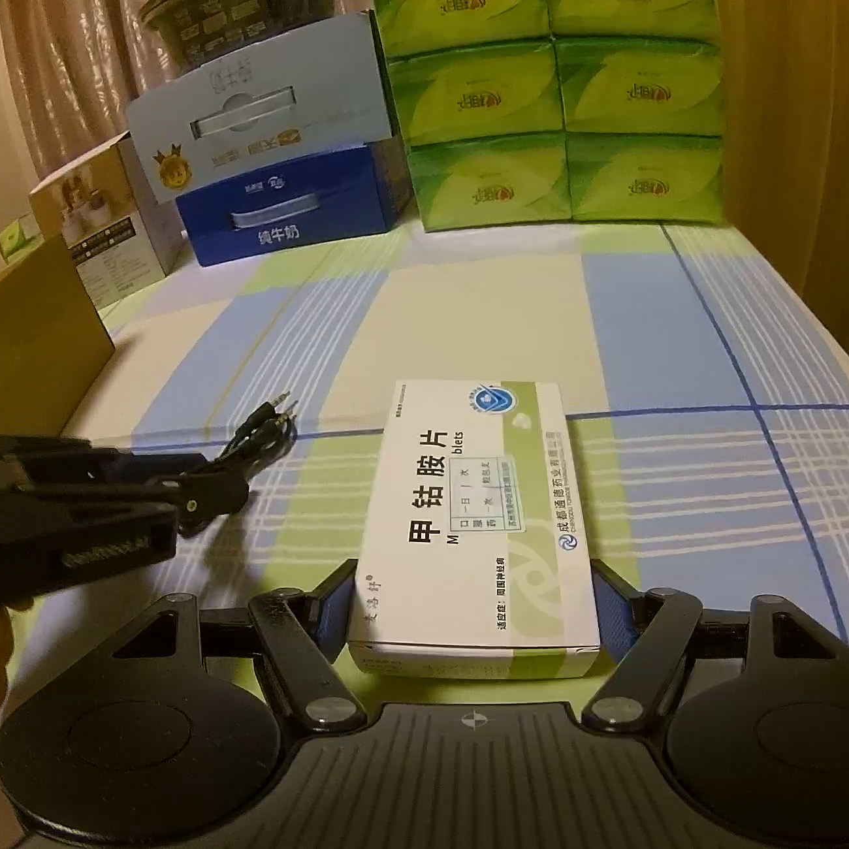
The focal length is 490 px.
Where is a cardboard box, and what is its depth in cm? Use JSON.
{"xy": [473, 582], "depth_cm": 12.7}
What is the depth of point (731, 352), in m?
0.242
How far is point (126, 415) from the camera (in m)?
0.284
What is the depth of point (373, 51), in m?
0.290
